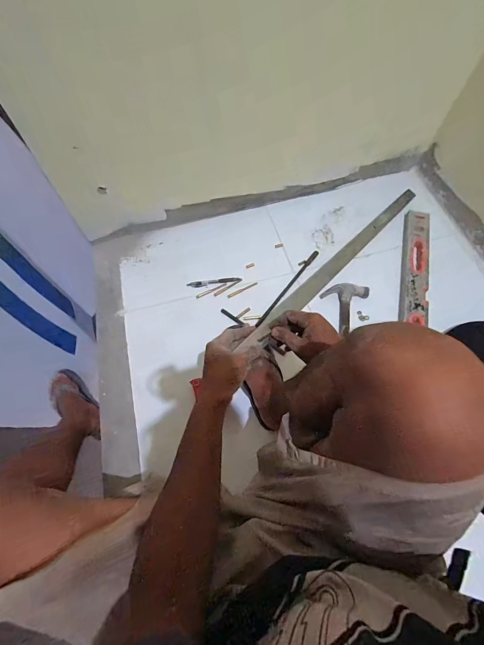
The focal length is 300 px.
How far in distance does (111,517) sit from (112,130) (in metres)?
0.777

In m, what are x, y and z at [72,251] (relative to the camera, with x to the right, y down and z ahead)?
(-0.563, -0.235, 0.988)

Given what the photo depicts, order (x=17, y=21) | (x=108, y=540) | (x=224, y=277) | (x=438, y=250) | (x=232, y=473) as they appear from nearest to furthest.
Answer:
(x=108, y=540)
(x=17, y=21)
(x=232, y=473)
(x=224, y=277)
(x=438, y=250)

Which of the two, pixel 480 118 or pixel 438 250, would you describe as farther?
pixel 438 250

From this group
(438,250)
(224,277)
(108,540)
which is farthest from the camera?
(438,250)

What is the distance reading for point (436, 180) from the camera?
3.038ft

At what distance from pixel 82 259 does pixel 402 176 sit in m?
1.094

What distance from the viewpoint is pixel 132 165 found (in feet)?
2.456

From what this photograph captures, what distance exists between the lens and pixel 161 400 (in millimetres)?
679

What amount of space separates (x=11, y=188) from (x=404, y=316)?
109.6 cm

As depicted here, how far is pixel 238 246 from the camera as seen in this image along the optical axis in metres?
0.872

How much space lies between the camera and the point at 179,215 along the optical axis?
887 millimetres

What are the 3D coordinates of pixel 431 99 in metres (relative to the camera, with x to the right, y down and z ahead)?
(0.505, -0.595, 0.792)

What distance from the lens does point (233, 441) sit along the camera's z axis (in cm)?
75.6

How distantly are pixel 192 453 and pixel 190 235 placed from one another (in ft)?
2.154

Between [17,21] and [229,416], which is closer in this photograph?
[17,21]

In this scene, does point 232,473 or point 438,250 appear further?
point 438,250

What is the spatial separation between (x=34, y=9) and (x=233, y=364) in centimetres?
68.1

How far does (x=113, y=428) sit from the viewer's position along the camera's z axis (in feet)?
2.190

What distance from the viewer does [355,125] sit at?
2.693 ft

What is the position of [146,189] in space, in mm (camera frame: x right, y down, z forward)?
(-258, -358, 803)

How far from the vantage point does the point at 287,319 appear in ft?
1.644

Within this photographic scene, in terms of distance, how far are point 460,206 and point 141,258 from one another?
0.935 meters
